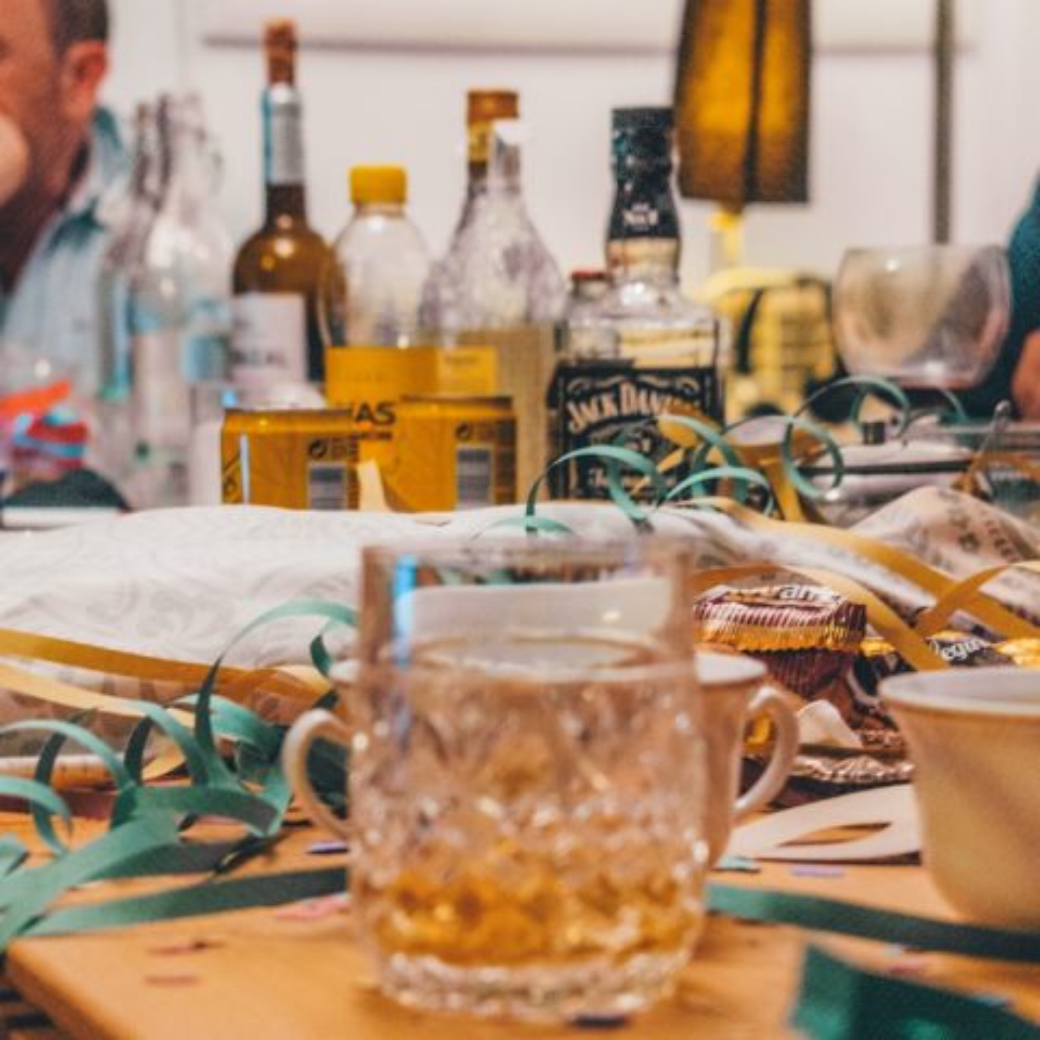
The picture puts the clear plastic water bottle at pixel [375, 313] at a depth of 1.76 meters.
From the viewpoint of this photo, the glass bottle with cork at pixel [497, 282] is 1.66 meters away.
The camera depth at the spot at [135, 85] is 2.03 meters.
The direct distance between the spot at [135, 85] and the glass bottle with cork at pixel [497, 282] works out to 0.46 meters.
The camera sees the spot at [334, 137] at a depth of 2.06 meters.
The direct distance between the whiskey bottle at pixel [635, 326] and the spot at [904, 362] works out to 0.25 meters.
In camera coordinates, the whiskey bottle at pixel [635, 326] has a depth of 1.49 meters.
The picture puts the ceramic cup at pixel [726, 739] at a depth of 0.97 meters.
